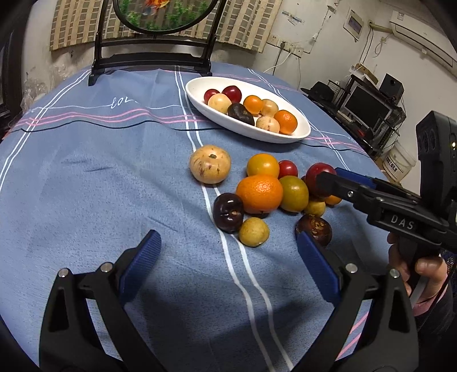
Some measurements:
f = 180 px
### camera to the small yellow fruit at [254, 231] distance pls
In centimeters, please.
13.6 centimeters

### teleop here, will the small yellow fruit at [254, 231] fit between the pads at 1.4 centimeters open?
Nope

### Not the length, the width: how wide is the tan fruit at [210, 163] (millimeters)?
41 millimeters

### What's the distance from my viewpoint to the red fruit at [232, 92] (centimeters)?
30.0 centimeters

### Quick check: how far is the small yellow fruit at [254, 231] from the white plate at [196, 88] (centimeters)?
29.6 centimeters

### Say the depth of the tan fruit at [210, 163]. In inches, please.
6.6 inches

